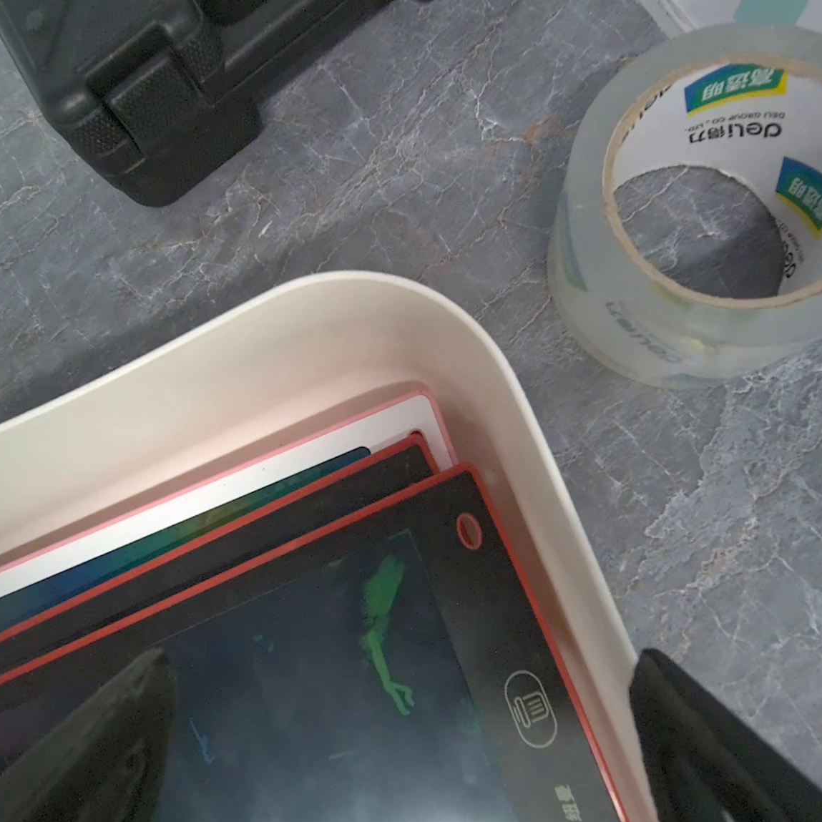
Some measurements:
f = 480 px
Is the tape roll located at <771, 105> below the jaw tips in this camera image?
No.

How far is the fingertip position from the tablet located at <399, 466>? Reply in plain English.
Measured at the fingertips, my distance to the tablet located at <399, 466> is 81 millimeters.

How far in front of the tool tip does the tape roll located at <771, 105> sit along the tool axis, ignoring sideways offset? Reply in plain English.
Moving straight along its axis, the tool tip reaches the level of the tape roll located at <771, 105> after 130 millimeters.

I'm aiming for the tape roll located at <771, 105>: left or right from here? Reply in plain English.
To line up with the tape roll located at <771, 105>, the gripper must shift right.

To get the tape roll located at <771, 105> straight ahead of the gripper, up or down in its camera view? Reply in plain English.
For pointing at the tape roll located at <771, 105>, the required shift in the wrist image is up.

